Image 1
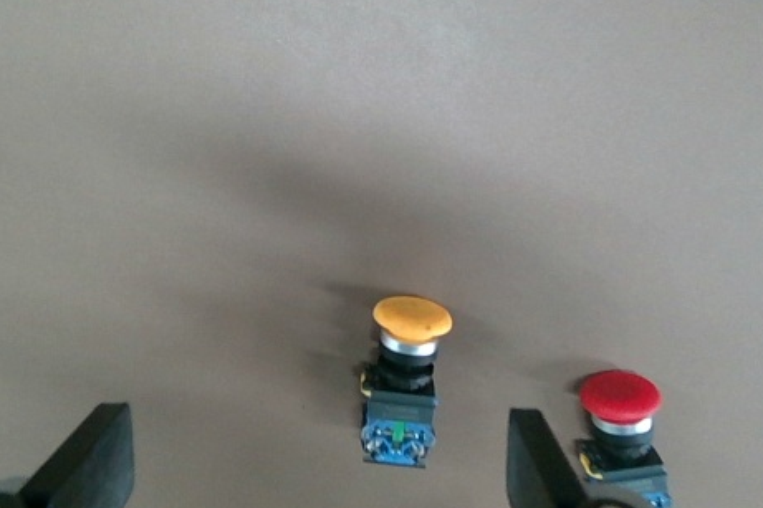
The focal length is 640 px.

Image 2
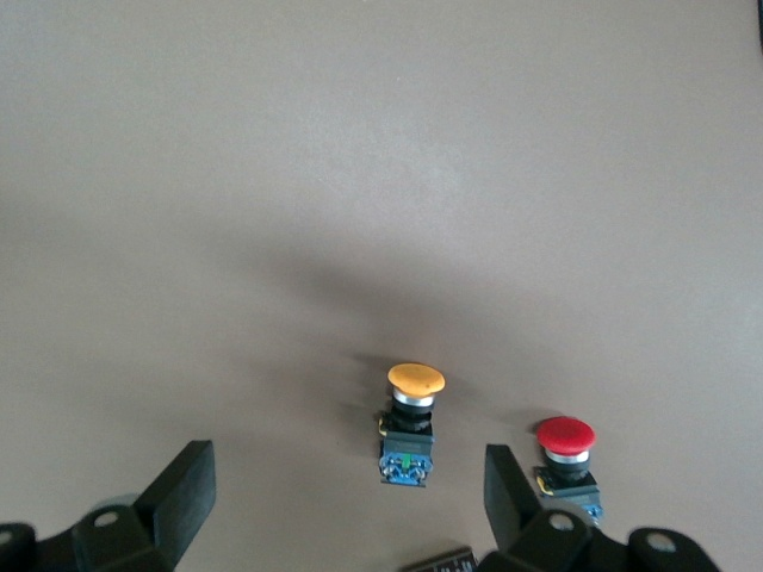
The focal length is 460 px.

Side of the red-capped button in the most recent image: right.
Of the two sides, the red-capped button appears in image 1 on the right.
